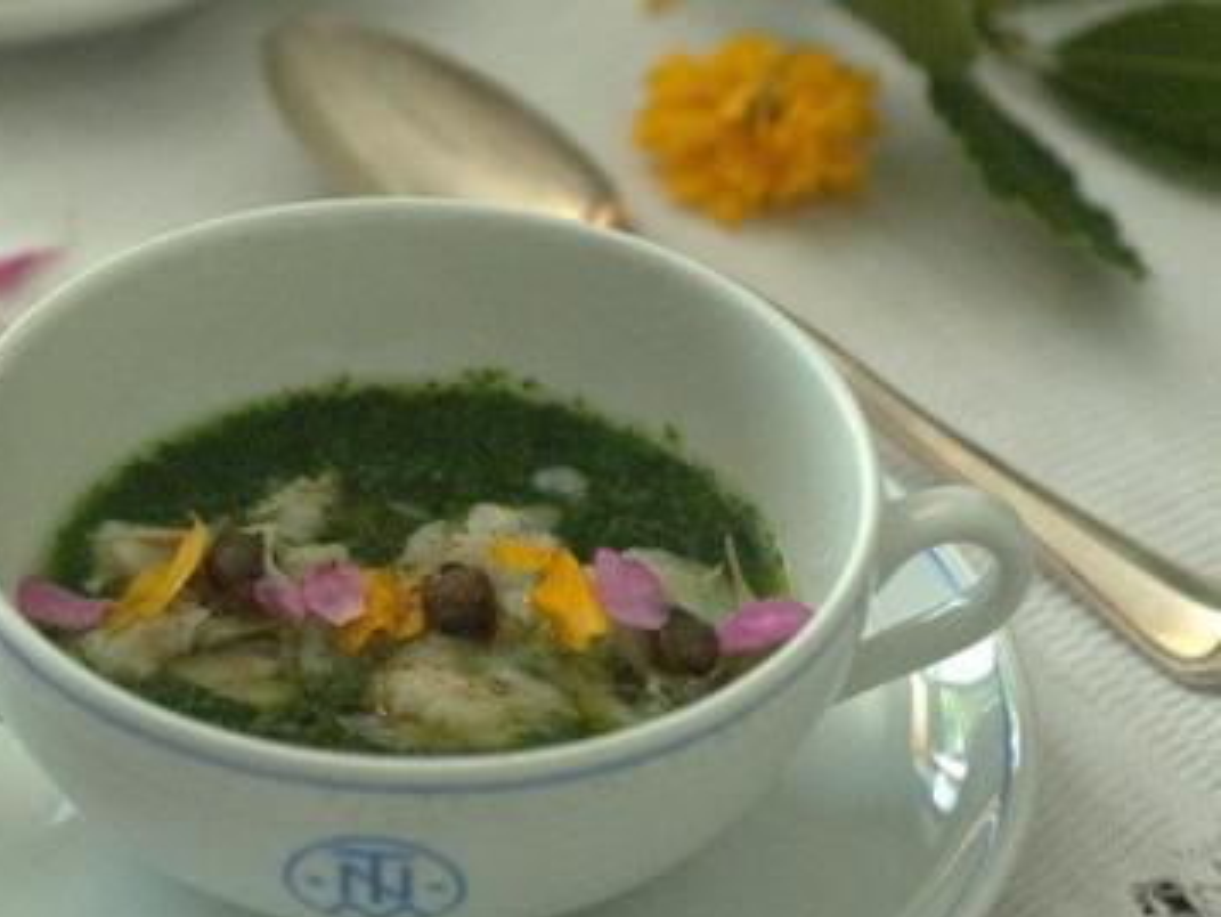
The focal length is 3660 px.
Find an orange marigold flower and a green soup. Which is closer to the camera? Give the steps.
Orange marigold flower: at (757, 124), depth ≈ 54.8 cm
Green soup: at (415, 573), depth ≈ 42.9 cm
Compare the depths: 42.9 < 54.8
Closer: green soup
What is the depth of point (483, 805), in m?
0.372
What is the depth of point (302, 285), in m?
0.455
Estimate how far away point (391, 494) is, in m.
0.448
